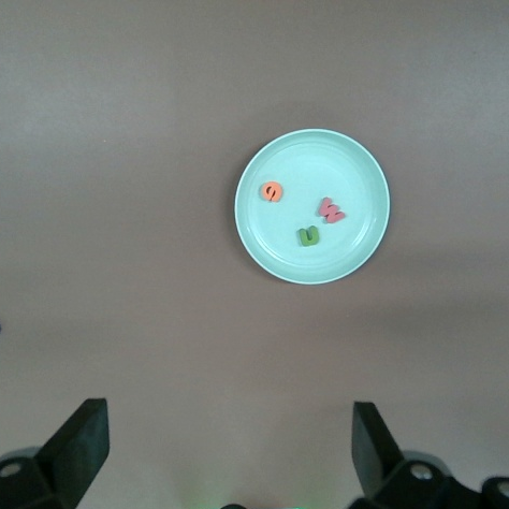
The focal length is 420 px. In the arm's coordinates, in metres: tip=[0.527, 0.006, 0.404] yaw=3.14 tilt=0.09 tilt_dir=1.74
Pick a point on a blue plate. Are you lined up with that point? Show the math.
Blue plate: at (317, 165)
Where the gripper would land: (245, 246)
Gap right in the image ≈ 0.094 m
Gap up in the image ≈ 0.101 m
Image right, in the arm's axes = (cos(yaw), sin(yaw)) = (cos(3.14), sin(3.14)) = (-1.000, 0.002)
Image up, in the arm's axes = (-sin(yaw), cos(yaw)) = (-0.002, -1.000)
Move = gap right · image right + gap up · image up = 0.094 · (-1.000, 0.002) + 0.101 · (-0.002, -1.000) = (-0.094, -0.101) m
Target = tip + move = (0.527, 0.006) + (-0.094, -0.101) = (0.433, -0.095) m
Distance to move = √((-0.094)² + (-0.101)²) = 0.138 m
Lined up (within 0.02 m)? 0.138 ≥ 0.02, so no
